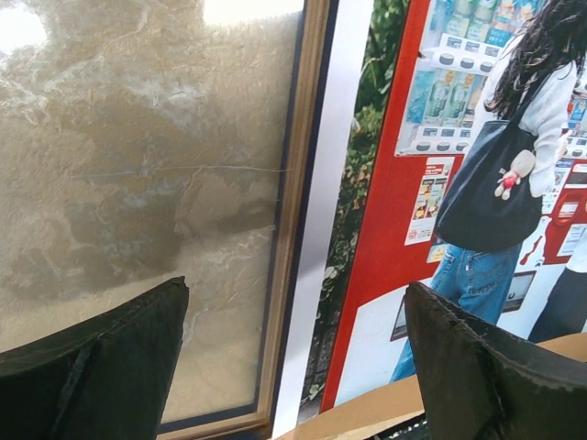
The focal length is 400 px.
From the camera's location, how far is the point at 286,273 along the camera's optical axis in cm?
18.0

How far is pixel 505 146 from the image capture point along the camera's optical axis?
188 mm

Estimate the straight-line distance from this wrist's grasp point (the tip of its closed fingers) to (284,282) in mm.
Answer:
34

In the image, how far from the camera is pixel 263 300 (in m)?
0.183

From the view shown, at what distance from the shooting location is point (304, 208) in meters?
0.164

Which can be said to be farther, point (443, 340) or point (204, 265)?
point (204, 265)

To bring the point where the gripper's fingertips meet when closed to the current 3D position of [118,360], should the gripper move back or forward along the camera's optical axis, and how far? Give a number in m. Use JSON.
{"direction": "back", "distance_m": 0.052}

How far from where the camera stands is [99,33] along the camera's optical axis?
0.119 meters

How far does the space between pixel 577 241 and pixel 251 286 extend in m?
0.217

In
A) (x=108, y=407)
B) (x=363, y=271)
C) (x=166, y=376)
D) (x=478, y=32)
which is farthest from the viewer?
(x=363, y=271)

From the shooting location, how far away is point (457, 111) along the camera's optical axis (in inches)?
6.63

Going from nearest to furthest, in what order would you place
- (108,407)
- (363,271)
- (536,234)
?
1. (108,407)
2. (363,271)
3. (536,234)

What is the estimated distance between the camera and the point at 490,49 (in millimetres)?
160

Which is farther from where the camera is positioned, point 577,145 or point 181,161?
point 577,145

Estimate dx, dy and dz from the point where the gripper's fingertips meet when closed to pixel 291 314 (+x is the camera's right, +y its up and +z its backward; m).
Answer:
(-0.002, -0.019, -0.039)

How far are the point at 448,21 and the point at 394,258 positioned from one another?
0.352 feet

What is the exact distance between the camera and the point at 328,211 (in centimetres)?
16.7

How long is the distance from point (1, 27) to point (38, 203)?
53 mm

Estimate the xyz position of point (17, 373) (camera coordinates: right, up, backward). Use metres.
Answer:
(-0.045, -0.025, -0.067)

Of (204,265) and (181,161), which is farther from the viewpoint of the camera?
(204,265)

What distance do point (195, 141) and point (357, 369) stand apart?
15.9 cm

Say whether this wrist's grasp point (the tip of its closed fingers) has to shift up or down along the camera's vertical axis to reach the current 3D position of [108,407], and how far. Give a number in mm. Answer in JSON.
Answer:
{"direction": "down", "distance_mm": 18}

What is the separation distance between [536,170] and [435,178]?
6.8cm

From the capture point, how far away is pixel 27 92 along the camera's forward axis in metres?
0.120

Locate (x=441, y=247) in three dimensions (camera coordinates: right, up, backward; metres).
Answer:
(0.079, -0.015, -0.204)

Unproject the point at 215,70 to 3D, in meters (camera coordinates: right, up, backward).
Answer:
(-0.026, 0.050, -0.134)

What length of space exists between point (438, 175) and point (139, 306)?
0.453ft
